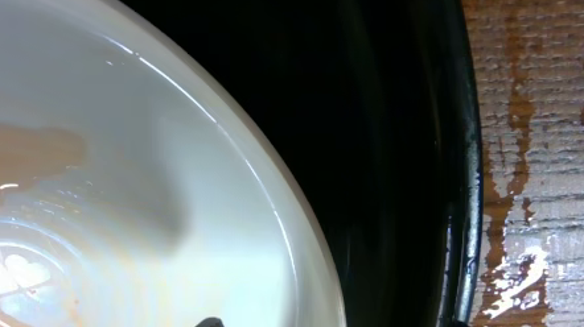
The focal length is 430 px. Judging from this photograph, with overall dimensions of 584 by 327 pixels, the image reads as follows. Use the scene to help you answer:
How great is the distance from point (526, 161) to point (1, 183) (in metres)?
0.141

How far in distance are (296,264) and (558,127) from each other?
78 mm

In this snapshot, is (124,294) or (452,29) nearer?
(452,29)

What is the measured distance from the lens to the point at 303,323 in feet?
0.417

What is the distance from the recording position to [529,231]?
11.3cm

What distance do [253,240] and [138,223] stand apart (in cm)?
3.3

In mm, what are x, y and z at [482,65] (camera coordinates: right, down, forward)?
(45, -23, 99)

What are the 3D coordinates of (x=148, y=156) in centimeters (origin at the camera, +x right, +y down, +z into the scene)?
(-3.7, -0.2, 11.7)

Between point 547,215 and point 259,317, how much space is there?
8.8 cm

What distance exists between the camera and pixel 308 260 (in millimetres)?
121

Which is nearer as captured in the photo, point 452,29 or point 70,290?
point 452,29

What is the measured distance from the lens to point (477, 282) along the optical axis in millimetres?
120

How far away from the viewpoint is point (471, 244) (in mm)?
112

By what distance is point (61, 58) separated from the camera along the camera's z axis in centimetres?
11.1

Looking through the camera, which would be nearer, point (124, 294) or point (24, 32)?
point (24, 32)

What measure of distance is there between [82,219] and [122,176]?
0.019 m

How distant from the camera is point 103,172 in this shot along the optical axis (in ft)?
0.394

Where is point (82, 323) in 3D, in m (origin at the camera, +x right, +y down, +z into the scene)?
(-0.065, 0.050, 0.137)

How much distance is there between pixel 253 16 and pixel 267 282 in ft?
0.239

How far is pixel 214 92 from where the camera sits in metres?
0.108

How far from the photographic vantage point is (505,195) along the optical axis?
11.0 centimetres
